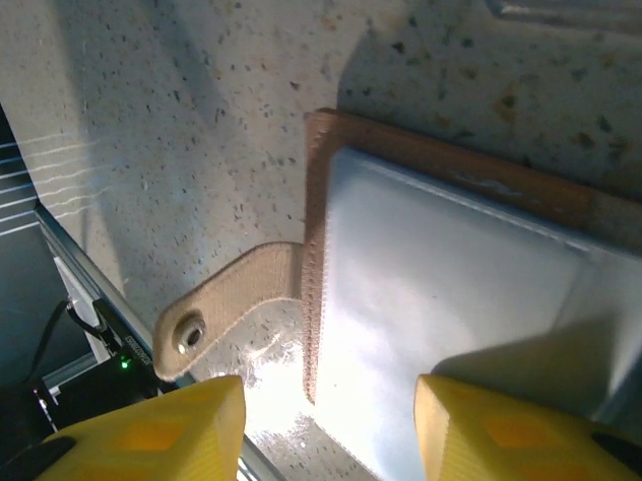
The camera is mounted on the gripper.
**Camera-to-metal snap at (191, 334) range?**
10.1cm.

**I'm trying to figure out if the spot at (608, 263) or the spot at (199, 41) is closer to the camera. Which?**
The spot at (608, 263).

**How much extra distance from the camera does the spot at (28, 323) have compared with the spot at (280, 395)?**
42.0cm.

**Let me check the distance from the metal snap at (191, 334) to the spot at (280, 395).**
9.1cm.

